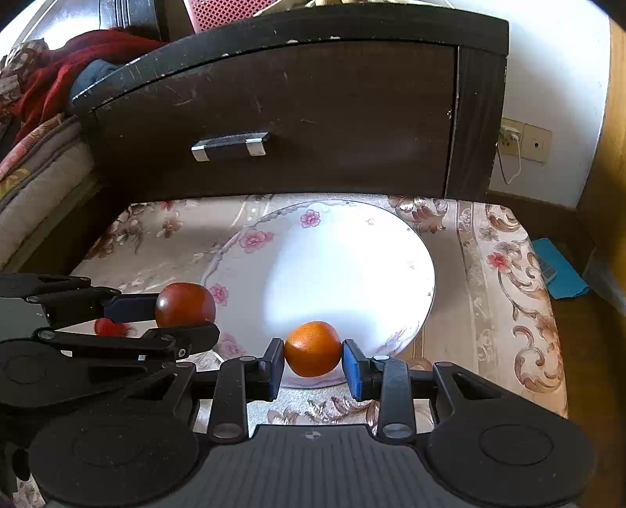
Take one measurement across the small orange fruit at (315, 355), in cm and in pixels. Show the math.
True span ≈ 2.7 cm
Edge pixels: (302, 324), (323, 375)
Span in the image = √((323 − 302)² + (375 − 324)²) = 55 px
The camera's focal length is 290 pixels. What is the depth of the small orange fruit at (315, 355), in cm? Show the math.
Distance from the camera = focal length × true span / span in the image = 290 × 2.7 / 55 = 14.2 cm
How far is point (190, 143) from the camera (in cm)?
30.2
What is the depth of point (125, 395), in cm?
6.2
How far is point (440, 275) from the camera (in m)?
0.24
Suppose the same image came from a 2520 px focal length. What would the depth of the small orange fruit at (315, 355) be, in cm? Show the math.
Distance from the camera = focal length × true span / span in the image = 2520 × 2.7 / 55 = 123.7 cm
